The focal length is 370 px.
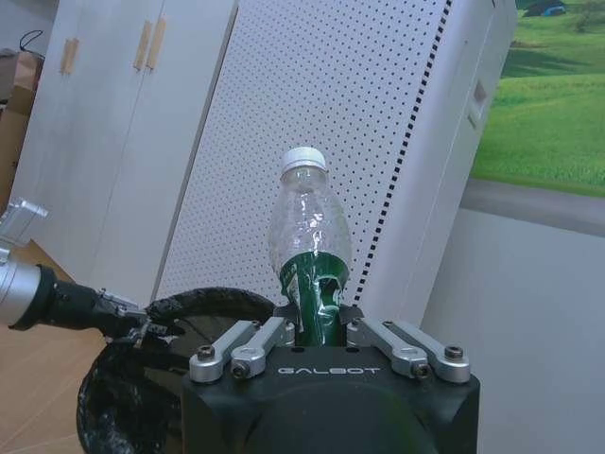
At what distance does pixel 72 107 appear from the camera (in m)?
1.51

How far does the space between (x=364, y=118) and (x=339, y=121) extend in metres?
0.05

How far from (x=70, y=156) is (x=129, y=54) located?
49.3 centimetres

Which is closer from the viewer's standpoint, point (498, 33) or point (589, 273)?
point (498, 33)

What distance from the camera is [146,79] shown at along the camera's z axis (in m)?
1.15

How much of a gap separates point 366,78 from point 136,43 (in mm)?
959

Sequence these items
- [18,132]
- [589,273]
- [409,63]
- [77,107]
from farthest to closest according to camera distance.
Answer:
[18,132] > [77,107] > [589,273] > [409,63]

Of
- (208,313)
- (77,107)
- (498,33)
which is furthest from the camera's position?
(77,107)

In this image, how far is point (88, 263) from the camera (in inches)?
48.27

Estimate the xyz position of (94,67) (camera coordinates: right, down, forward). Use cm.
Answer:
(-79.2, -63.2, 142.4)

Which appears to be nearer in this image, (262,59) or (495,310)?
(262,59)

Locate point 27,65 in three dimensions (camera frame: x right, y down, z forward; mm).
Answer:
(-1370, -836, 1861)

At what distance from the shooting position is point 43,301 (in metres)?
0.37

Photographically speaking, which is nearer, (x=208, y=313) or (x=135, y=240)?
(x=208, y=313)

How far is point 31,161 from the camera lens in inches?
68.55

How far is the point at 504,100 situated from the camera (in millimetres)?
937

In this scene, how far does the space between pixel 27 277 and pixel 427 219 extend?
571 millimetres

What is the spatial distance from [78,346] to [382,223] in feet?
3.04

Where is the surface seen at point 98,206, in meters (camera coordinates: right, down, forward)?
(-0.670, -0.079, 1.237)

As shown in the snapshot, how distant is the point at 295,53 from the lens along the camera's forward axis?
2.404 feet

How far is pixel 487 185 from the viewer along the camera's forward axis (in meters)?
0.94

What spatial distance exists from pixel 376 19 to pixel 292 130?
0.776 ft

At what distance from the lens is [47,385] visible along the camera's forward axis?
0.84m
